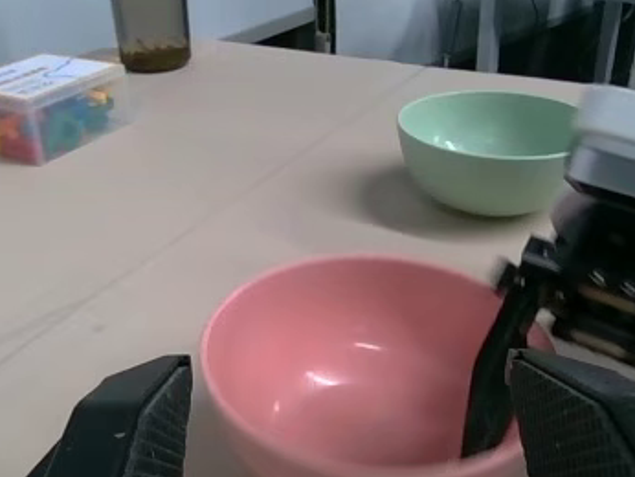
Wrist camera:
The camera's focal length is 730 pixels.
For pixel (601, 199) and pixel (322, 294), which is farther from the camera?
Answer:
pixel (322, 294)
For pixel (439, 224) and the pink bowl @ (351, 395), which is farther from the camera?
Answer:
pixel (439, 224)
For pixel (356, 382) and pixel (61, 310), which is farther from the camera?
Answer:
pixel (61, 310)
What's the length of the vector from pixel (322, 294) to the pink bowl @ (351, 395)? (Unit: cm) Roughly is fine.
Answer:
5cm
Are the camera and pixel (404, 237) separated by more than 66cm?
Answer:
no
